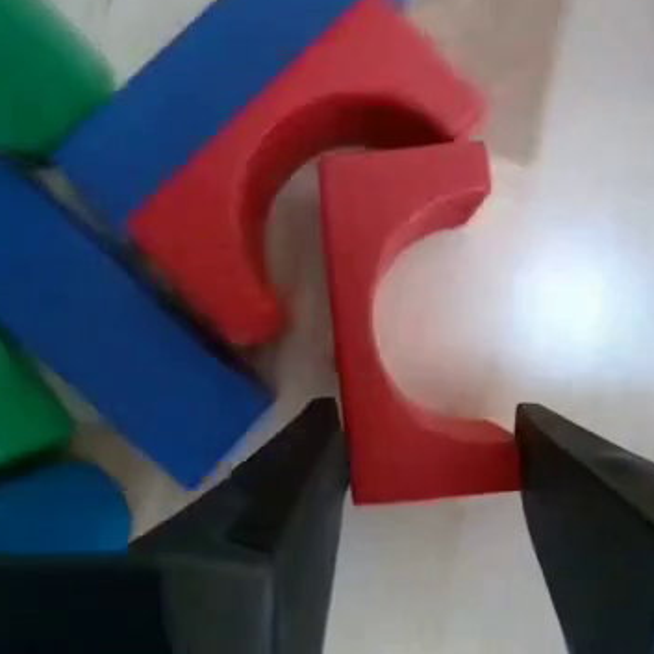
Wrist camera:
**Question:** In which direction, rightward or leftward from the camera, would a sideways sweep of the red curved block seen at x=404, y=193 bring it into contact with the small blue block seen at x=25, y=262?
**Answer:** leftward

**Question:** Scanning the camera image from right to left, does the small blue block seen at x=25, y=262 show up later than the gripper?
**Answer:** yes

